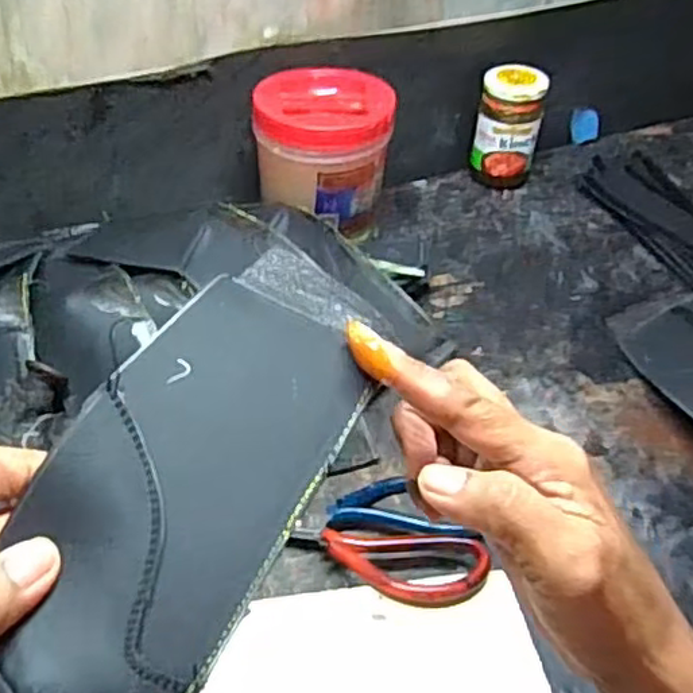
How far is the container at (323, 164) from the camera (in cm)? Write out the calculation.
Opposite edges: (351, 69), (352, 240)
Actual size: about 15.5 cm
Apparent size = sqrt((352 - 351)^2 + (240 - 69)^2) = 171 px
Focal length: about 800 px
Distance = focal length * actual size / apparent size = 800 * 15.5 / 171 = 72.5 cm
